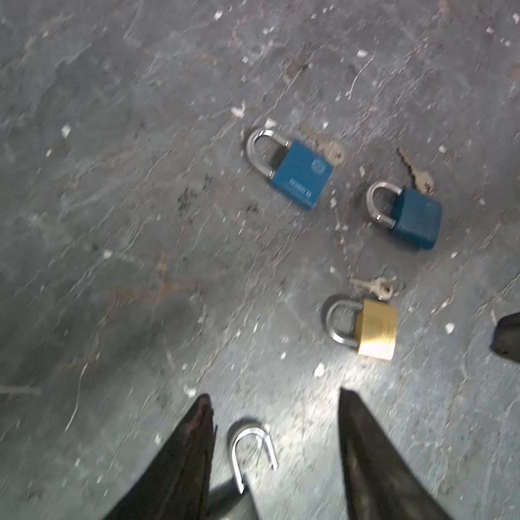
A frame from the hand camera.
Operator: Moving the brass lock the least distance sideways to touch a side border, which border, right or left, would it touch?
Robot: right
Operator: Counting the larger blue padlock located at x=298, y=179 and the smaller blue padlock located at x=414, y=221, how many lie further right in the image than the smaller blue padlock located at x=414, y=221: none or one?
Robot: none
Operator: A curtain is raised over the photo from its bottom edge. Which of the smaller blue padlock located at x=414, y=221 or the brass lock gets covered first?
Robot: the brass lock
Operator: If a cloth is pulled across the picture starting from the right edge, which gets covered first: the smaller blue padlock located at x=414, y=221 or the larger blue padlock located at x=298, y=179?
Robot: the smaller blue padlock
Operator: If you cut the photo in half but wanted to keep the brass lock, which half would you keep, left or right?
Robot: right
Operator: Seen from the wrist camera, if the arm fetches the key located at x=330, y=147 and brings it back to the gripper's starting point, is the trip out a move to the left?
Robot: no
